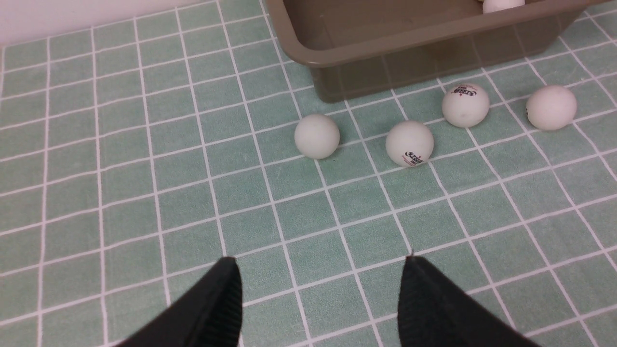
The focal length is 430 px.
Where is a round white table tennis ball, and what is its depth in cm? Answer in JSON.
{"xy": [410, 141], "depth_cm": 35.9}
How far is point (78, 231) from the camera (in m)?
0.368
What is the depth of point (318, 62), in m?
0.335
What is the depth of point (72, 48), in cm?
48.2
